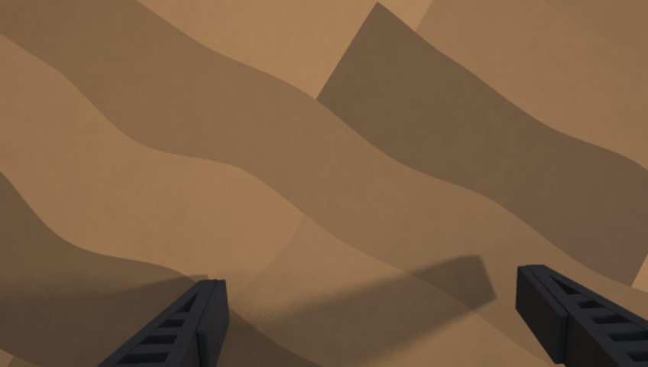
Compute the depth of pixel <562, 137> in camera coordinates. I need it in centimeters. Leave out the unit.
15.6
what depth is pixel <286, 66> at
I need it in centimeters. Leave out the unit.
15.1
In this picture, how far from the camera is pixel <639, 251>? I need it in centimeters. Leave out the unit.
15.3
Estimate the camera's range to pixel <527, 219>. I need it in centimeters. Leave out the unit.
15.2
What's the depth to pixel <427, 53>? I need it in centimeters. Leave out the unit.
15.5
If you stretched a string from pixel <269, 19> straight to pixel <562, 137>, how long would it be? I need it in centimeters. Leave out the unit.
8.8
